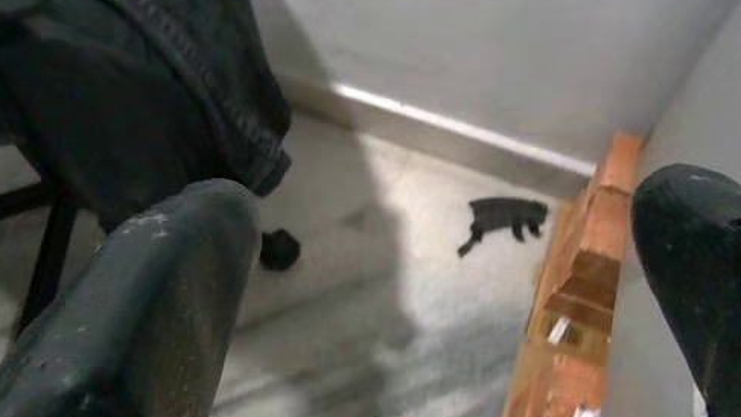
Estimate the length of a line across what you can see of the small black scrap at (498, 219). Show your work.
Actual span ~ 12.1 cm
Opposite edges: (470, 227), (547, 208)
Span in the image = sqrt((547 - 470)**2 + (227 - 208)**2) = 79 px
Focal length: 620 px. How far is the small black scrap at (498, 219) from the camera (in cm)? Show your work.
Depth = focal length * actual span / span in the image = 620 * 12.1 / 79 = 95.0 cm
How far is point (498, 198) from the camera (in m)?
0.94
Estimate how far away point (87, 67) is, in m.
0.39
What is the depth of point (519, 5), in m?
0.72
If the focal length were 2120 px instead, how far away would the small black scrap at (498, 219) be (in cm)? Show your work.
Depth = focal length * actual span / span in the image = 2120 * 12.1 / 79 = 324.7 cm
